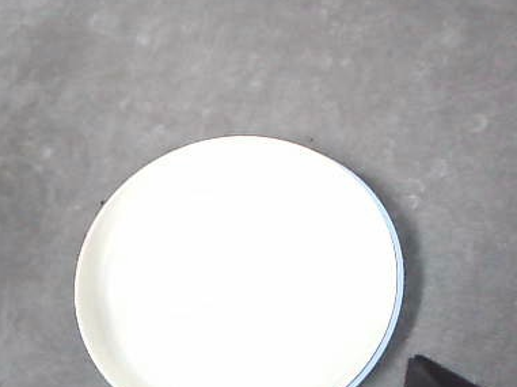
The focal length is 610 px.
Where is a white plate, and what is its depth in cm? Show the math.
Position in the image: (238, 285)
Opposite edges: (81, 246), (397, 325)
Apparent span = sqrt((397 - 81)**2 + (325 - 246)**2) = 326 px
Physical span ~ 21.3 cm
Distance = focal length * physical span / apparent span = 610 * 21.3 / 326 = 39.9 cm
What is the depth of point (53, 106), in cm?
54.7
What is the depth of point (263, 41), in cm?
50.6
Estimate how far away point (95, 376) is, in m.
0.417
